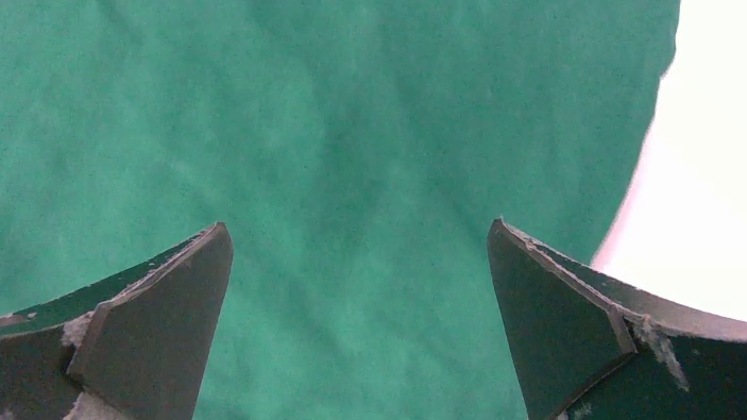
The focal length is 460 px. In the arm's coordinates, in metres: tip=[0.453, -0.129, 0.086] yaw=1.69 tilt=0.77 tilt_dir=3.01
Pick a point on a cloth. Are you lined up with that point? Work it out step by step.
Cloth: at (357, 87)
Where the gripper would land, going straight down: (323, 195)
Offset right in the picture ≈ 0.017 m
Offset up in the picture ≈ 0.051 m
Picture right, in the arm's axes = (cos(yaw), sin(yaw)) = (cos(1.69), sin(1.69)) = (-0.119, 0.993)
Picture up, in the arm's axes = (-sin(yaw), cos(yaw)) = (-0.993, -0.119)
Move = offset right * picture right + offset up * picture up = 0.017 * (-0.119, 0.993) + 0.051 * (-0.993, -0.119) = (-0.053, 0.011) m
New position = tip + move = (0.453, -0.129) + (-0.053, 0.011) = (0.400, -0.118) m
Distance to move = sqrt((-0.053)^2 + 0.011^2) = 0.054 m
Lined up (within 0.02 m)? 0.054 >= 0.02, so no
